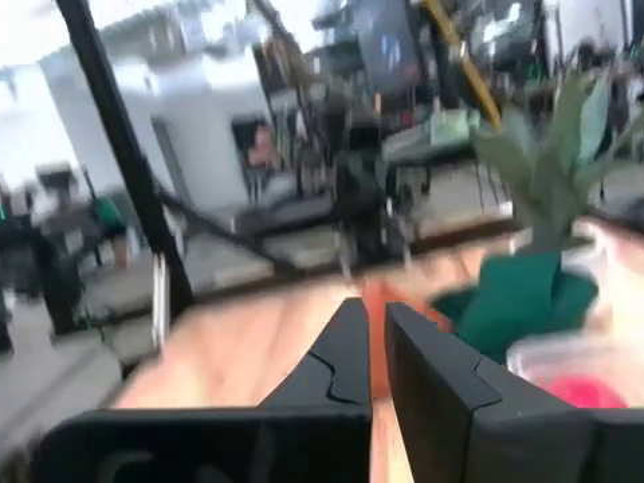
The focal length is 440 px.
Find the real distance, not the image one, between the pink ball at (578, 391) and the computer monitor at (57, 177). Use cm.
About 518.9 centimetres, straight-line.
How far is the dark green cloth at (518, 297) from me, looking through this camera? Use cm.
I'd say 40.1 centimetres.
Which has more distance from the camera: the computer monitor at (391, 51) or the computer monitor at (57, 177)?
The computer monitor at (57, 177).
